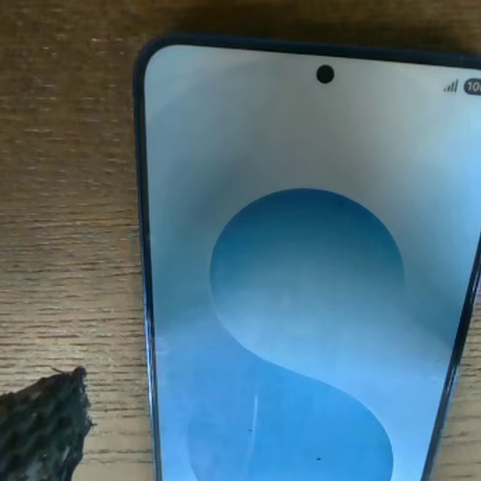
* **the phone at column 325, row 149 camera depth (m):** 0.09
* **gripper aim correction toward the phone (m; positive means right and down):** (0.01, -0.05)
